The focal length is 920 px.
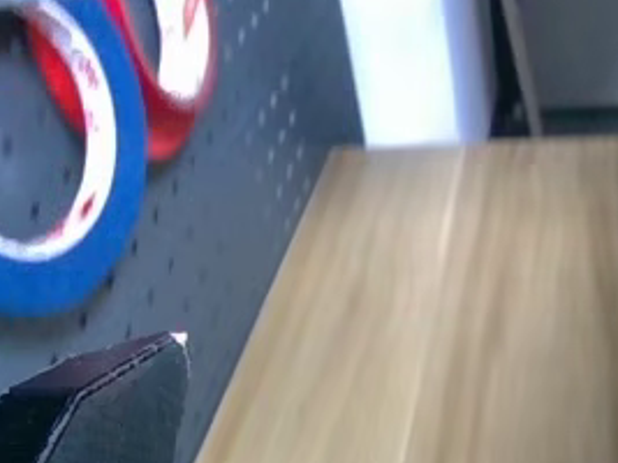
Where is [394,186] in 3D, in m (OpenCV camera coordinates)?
(0.056, -0.029, 0.598)

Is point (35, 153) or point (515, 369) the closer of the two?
point (35, 153)

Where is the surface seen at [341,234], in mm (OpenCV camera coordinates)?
(20, 3, 562)

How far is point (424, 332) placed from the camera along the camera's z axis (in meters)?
0.471

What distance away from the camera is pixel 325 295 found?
0.513 meters

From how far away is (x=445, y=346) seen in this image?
45.7 centimetres

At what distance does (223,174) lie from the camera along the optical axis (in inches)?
18.74

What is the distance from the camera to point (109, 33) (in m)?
0.317

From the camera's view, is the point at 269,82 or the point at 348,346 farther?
the point at 269,82

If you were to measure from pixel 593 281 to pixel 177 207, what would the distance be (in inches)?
8.75

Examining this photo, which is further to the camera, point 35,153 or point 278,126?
point 278,126

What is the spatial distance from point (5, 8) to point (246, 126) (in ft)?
0.748

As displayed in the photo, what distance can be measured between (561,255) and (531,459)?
0.503 ft

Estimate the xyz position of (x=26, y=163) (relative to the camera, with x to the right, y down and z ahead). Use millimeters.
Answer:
(-90, -21, 309)

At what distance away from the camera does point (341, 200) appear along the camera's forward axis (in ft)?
1.952

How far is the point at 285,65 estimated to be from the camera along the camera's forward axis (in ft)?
1.876

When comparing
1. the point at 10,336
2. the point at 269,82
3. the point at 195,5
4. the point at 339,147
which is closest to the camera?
the point at 10,336

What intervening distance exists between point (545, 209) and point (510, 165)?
0.060 meters

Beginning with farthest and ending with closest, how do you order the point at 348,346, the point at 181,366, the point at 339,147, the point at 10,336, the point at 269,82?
the point at 339,147, the point at 269,82, the point at 348,346, the point at 10,336, the point at 181,366

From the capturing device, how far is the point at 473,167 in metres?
0.602

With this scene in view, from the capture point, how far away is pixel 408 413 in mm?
423

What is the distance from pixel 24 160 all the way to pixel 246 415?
0.612 feet
